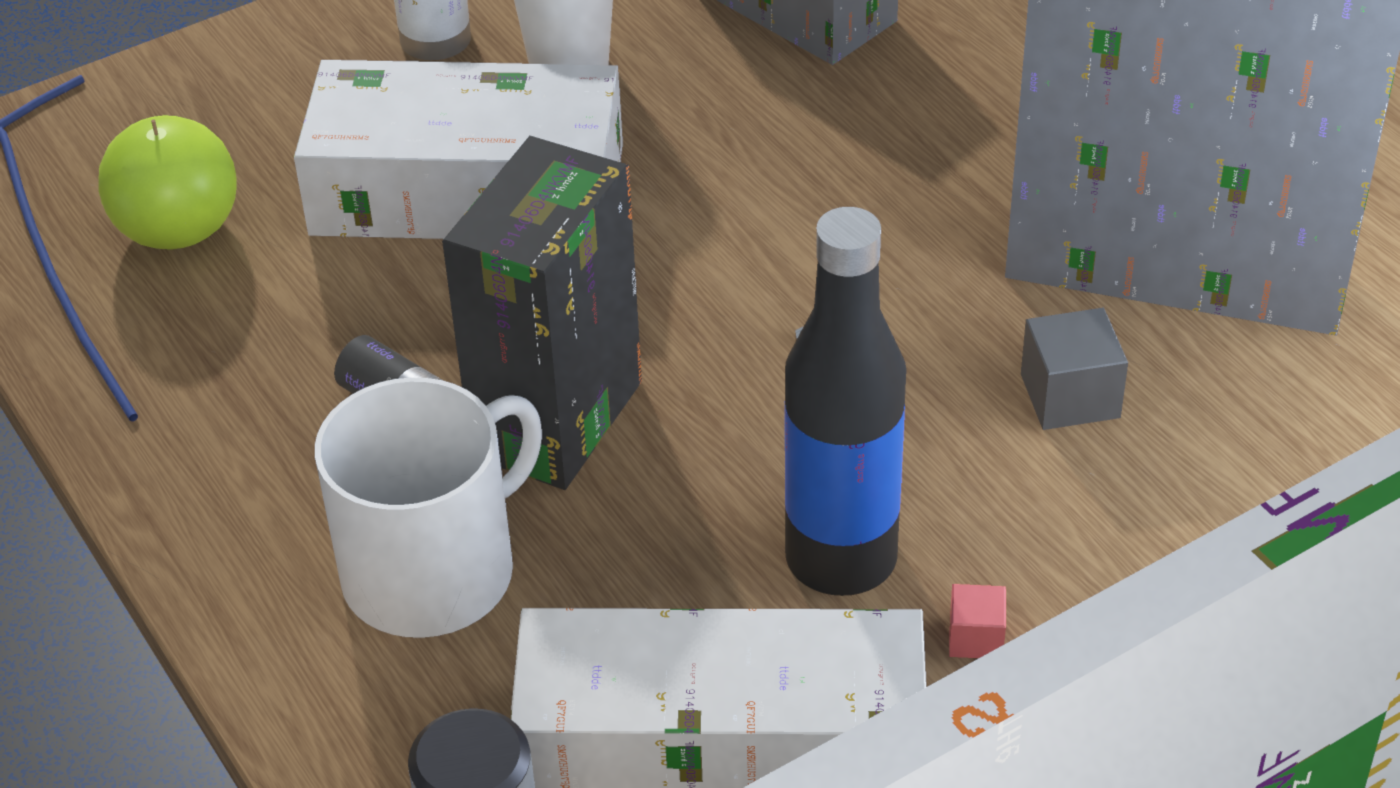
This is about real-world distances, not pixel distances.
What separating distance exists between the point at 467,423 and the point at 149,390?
0.237 meters

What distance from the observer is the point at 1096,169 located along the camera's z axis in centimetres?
138.4

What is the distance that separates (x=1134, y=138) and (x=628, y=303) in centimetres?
29.4

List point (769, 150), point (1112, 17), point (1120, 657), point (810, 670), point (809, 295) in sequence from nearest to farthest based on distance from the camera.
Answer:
1. point (1120, 657)
2. point (810, 670)
3. point (1112, 17)
4. point (809, 295)
5. point (769, 150)

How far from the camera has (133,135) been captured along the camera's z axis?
4.790 feet

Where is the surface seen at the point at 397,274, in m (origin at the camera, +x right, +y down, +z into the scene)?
(-0.182, -0.072, 1.477)

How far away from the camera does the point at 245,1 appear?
9.404ft

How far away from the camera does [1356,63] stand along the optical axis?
50.61 inches

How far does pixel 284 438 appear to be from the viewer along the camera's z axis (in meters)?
1.384

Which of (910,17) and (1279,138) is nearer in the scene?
(1279,138)

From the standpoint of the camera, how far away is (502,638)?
1.278m

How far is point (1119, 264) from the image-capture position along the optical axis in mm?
1428

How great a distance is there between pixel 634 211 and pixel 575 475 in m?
0.223

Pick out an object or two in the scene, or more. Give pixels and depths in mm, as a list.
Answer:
- box [702,689]: 1171 mm
- bottle [844,419]: 1198 mm

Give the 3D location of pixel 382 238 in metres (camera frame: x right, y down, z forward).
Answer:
(-0.194, -0.095, 1.500)

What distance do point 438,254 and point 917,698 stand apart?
884 millimetres

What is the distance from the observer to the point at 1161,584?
67.3 cm

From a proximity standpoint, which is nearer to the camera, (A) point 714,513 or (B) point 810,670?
(B) point 810,670
